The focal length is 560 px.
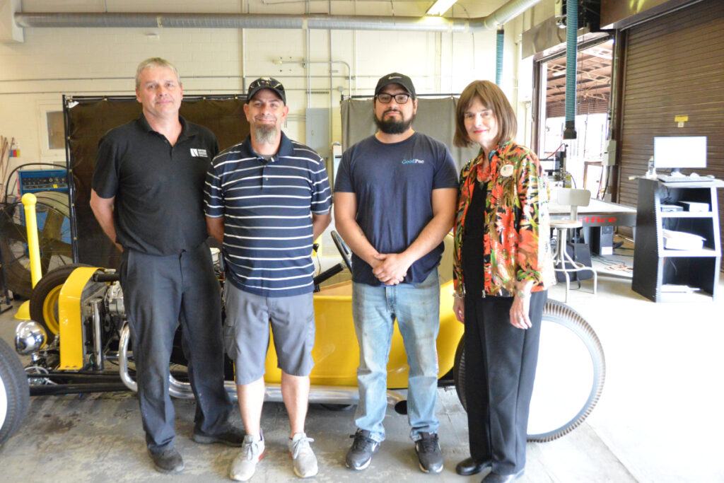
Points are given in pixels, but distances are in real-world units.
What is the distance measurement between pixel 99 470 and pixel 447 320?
1.74 metres

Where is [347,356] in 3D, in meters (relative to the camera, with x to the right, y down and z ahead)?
(-0.07, 0.58, 2.79)

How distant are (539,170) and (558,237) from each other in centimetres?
412

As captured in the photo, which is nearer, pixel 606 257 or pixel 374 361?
pixel 374 361

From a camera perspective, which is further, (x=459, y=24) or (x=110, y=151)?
(x=459, y=24)

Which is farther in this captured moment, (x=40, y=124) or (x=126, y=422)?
(x=40, y=124)

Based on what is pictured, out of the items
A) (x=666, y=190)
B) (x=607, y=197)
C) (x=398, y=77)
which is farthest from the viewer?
(x=607, y=197)

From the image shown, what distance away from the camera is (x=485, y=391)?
7.51ft

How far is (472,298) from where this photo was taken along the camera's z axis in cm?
224

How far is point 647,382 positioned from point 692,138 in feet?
11.0

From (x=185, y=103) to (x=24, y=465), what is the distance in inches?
138

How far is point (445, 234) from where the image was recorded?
235 cm

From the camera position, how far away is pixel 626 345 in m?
4.14

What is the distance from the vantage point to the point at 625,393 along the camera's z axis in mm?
3293

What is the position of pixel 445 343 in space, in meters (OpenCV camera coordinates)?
(0.41, 0.51, 2.76)

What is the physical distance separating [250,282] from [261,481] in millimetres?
874

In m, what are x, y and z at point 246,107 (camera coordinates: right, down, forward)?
(-0.49, -0.57, 2.36)

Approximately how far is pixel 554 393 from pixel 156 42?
9.92m

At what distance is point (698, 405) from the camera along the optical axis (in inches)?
124

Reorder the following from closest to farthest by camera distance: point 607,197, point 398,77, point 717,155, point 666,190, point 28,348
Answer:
point 398,77
point 28,348
point 666,190
point 717,155
point 607,197

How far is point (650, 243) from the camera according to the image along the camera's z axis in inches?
218

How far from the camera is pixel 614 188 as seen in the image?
9.09 meters

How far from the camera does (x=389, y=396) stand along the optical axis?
8.86 ft
